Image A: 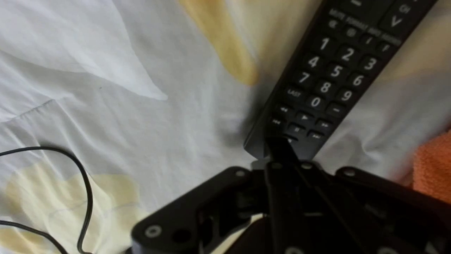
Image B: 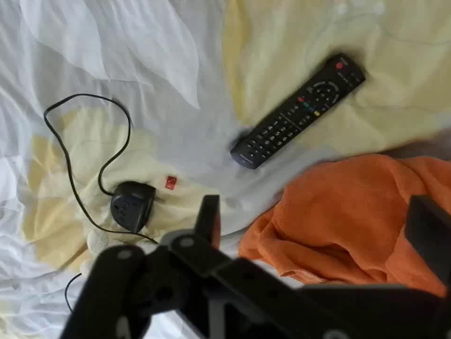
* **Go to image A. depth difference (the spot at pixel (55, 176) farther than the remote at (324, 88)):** 10.4 centimetres
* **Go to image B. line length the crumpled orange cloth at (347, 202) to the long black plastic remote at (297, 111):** 13.5 centimetres
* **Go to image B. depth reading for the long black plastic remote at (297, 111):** 45.6 centimetres
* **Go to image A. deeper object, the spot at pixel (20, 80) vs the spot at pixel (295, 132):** the spot at pixel (20, 80)
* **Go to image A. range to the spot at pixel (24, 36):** 18.0 centimetres
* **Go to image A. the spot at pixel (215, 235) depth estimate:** 10.6 centimetres
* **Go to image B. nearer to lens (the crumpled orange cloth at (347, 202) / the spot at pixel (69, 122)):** the crumpled orange cloth at (347, 202)
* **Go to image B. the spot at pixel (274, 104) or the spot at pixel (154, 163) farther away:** the spot at pixel (154, 163)
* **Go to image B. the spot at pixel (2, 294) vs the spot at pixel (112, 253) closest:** the spot at pixel (112, 253)
